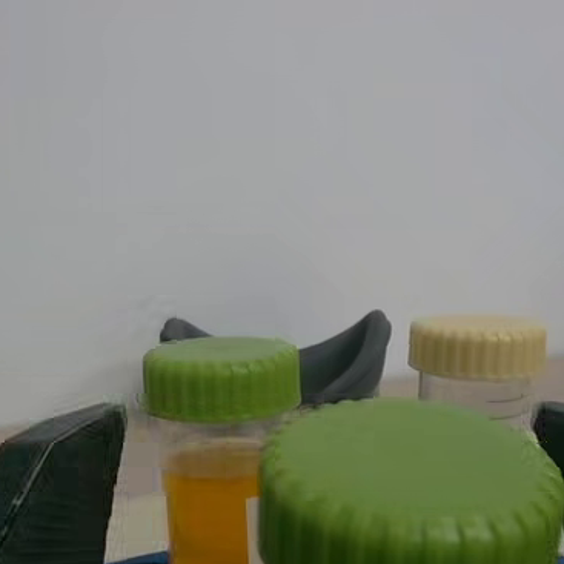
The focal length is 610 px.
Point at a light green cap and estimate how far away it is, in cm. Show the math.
Position in the image: (409, 523)
Edge pixels: (260, 502), (559, 536)
Size in pixels = sqrt((559 - 260)**2 + (536 - 502)**2) = 301 px
Real size ~ 3.3 cm
Depth = focal length * real size / size in pixels = 610 * 3.3 / 301 = 6.7 cm
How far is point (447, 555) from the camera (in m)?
0.061
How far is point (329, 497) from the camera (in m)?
0.067
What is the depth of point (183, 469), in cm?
13.5
